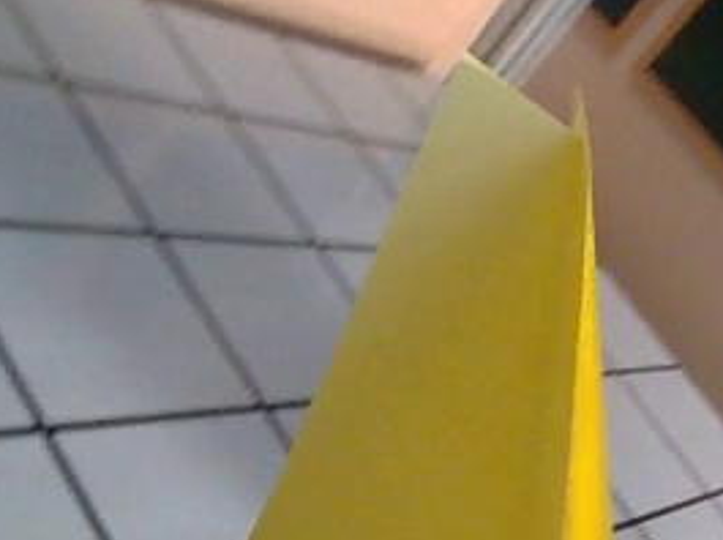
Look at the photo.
I want to know how far the spot at pixel (x=478, y=39) is from the camera. I need it in centimetres. Leave out the unit.
92.1

Let me know the depth of the spot at pixel (x=309, y=145). I need it in centimetres. Leave out the unit.
66.1

the depth at the spot at pixel (x=15, y=271)? I need it in centimetres. Leave out the unit.
43.6

Could you work out the distance between the spot at pixel (x=626, y=203) and the spot at pixel (x=309, y=145)? I need it in centimetres. Leave out the unit.
30.7

The spot at pixel (x=656, y=115) is how far from the camera? I need it in centimetres. Leave out the unit.
84.6

